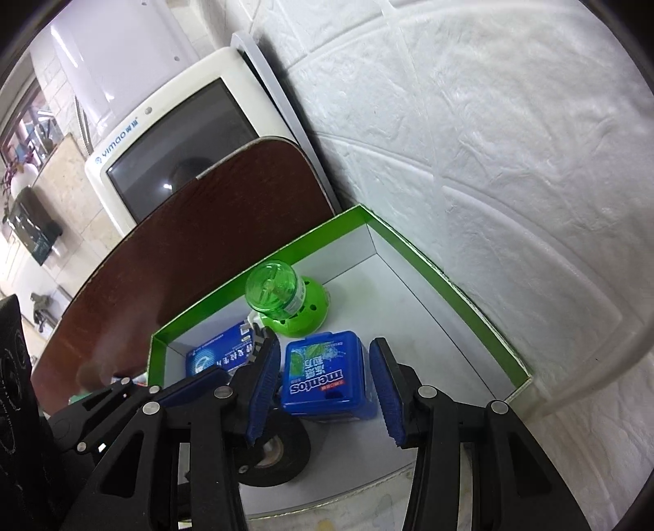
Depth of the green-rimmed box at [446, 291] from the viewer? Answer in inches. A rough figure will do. 6
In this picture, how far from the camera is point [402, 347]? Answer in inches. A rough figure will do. 8
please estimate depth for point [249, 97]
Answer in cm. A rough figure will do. 19
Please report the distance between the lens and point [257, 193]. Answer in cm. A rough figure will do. 20
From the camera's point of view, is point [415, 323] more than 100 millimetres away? yes
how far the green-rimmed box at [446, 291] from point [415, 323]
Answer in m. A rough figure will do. 0.06
